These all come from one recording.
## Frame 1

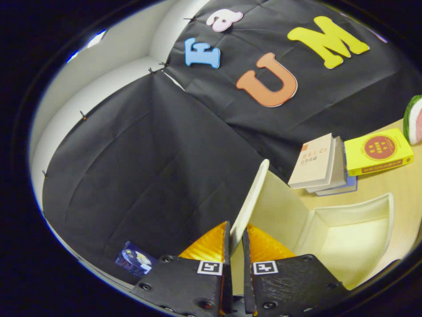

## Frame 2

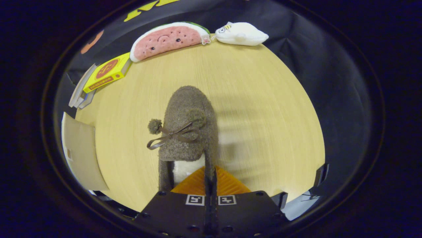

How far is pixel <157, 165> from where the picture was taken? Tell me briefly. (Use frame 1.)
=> Close to 0.890m.
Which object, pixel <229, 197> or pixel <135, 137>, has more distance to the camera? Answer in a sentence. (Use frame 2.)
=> Pixel <135, 137> is the more distant one.
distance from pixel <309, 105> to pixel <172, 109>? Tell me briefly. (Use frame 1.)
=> Roughly 0.941m in a straight line.
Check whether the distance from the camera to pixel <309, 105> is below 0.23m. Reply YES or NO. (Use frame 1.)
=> NO
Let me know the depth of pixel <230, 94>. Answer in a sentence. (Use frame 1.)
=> The camera is 0.913m from pixel <230, 94>.
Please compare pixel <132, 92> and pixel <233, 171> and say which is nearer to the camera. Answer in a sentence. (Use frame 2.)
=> Pixel <233, 171> is closer.
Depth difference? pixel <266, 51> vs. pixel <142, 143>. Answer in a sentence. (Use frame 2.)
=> Pixel <266, 51> is farther by 0.119m.
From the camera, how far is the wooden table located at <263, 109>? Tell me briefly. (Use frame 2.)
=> Approximately 0.210m.
